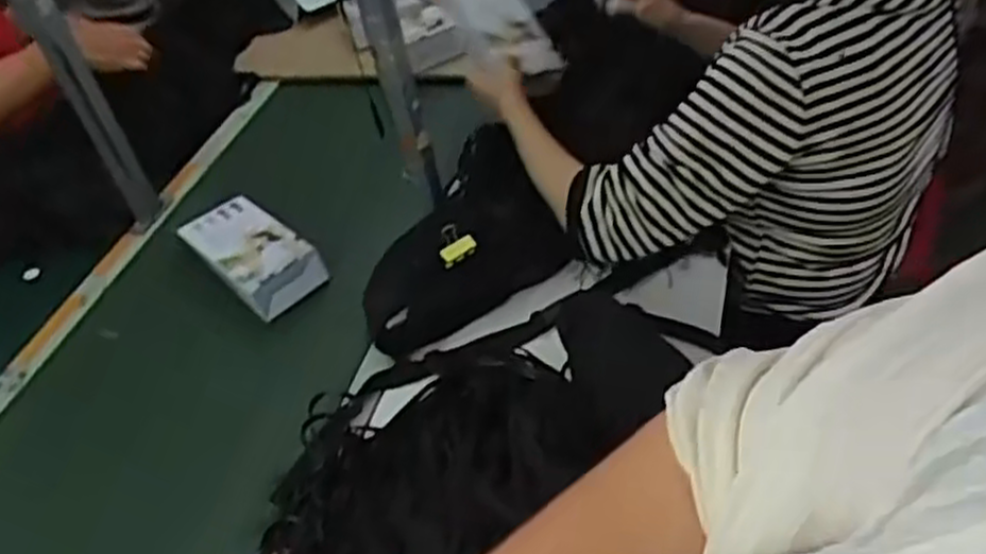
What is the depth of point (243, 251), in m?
1.04
